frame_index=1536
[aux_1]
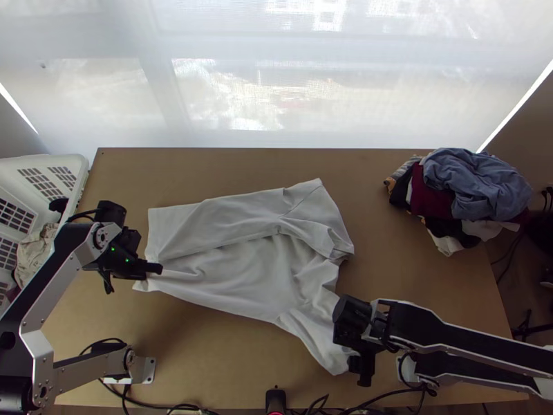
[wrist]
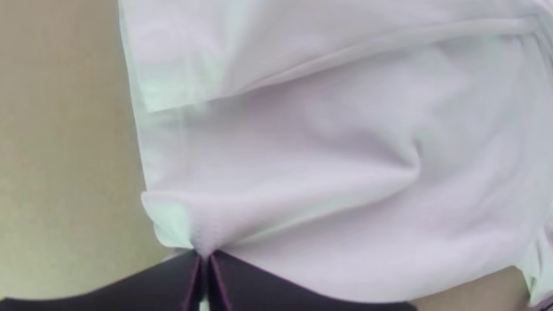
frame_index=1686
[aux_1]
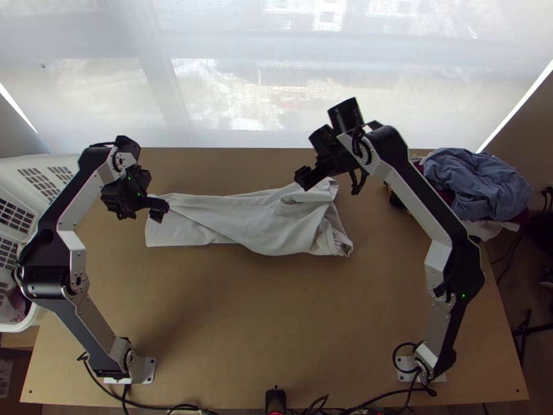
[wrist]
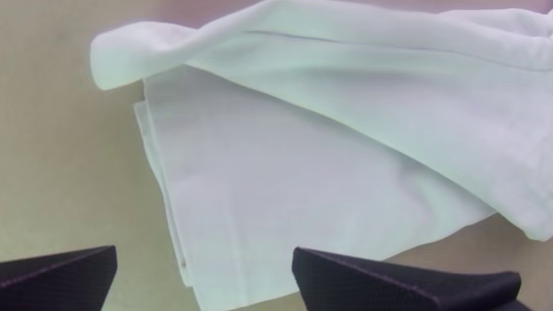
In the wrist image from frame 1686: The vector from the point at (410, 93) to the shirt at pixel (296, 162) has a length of 8.3 cm.
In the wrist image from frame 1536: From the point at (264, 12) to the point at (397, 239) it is 16.6 cm.
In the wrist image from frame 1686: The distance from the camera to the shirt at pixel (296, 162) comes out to 16.5 cm.
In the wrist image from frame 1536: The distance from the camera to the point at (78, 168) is 13.8 cm.
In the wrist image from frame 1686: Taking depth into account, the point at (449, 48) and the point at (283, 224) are 15.7 cm apart.
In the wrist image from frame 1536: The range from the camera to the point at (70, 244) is 14.0 cm.
